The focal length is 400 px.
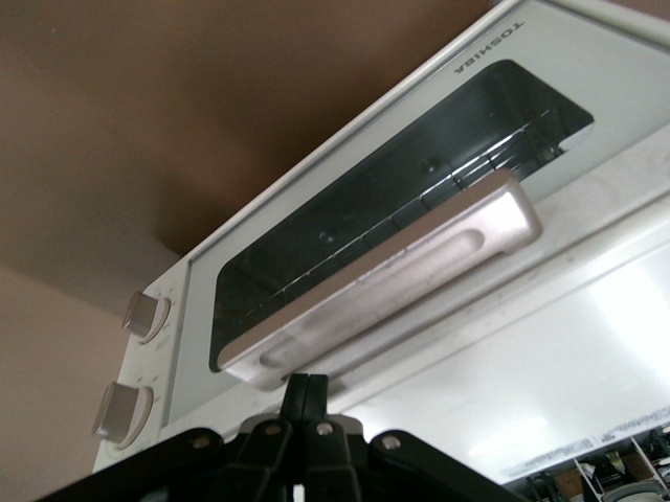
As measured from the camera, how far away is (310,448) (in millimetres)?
99

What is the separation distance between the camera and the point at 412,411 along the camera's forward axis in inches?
6.99

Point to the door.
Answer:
[345, 225]

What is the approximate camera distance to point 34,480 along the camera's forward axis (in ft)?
1.980

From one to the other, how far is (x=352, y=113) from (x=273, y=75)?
0.063 meters

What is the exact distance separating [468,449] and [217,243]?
8.61 inches

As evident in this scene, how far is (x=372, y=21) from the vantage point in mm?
258

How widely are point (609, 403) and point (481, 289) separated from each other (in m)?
0.123

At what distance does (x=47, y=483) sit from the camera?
61.8cm

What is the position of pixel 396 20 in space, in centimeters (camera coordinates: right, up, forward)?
(3.7, 15.1, 26.0)

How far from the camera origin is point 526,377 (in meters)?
0.172

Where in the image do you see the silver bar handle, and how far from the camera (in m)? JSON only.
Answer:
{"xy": [404, 276], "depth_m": 0.144}

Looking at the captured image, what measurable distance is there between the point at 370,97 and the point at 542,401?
0.731ft

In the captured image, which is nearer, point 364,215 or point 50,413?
point 364,215

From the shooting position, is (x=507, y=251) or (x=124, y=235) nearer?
(x=507, y=251)

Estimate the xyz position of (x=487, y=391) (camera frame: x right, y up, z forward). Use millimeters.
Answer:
(64, -61, 175)

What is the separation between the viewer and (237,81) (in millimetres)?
268

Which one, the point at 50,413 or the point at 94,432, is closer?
the point at 94,432

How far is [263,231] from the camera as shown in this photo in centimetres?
27.4
